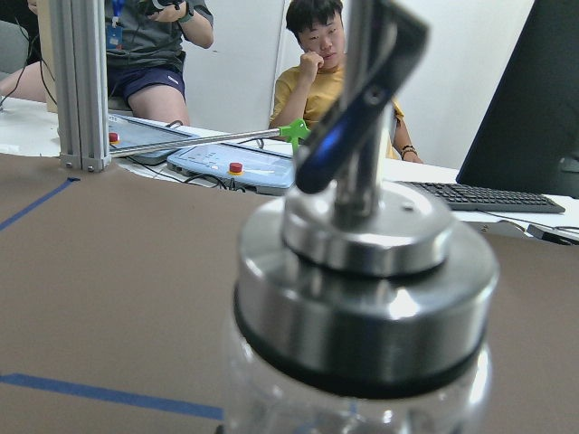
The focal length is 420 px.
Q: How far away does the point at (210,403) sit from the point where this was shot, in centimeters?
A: Around 30.6 cm.
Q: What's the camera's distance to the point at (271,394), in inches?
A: Looks like 7.8 in.
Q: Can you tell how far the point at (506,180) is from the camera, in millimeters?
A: 752 mm or so.
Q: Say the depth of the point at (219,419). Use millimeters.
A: Estimated at 297 mm.
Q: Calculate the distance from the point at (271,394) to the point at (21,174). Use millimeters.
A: Roughly 569 mm.
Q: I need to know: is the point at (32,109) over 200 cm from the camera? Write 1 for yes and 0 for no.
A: 0
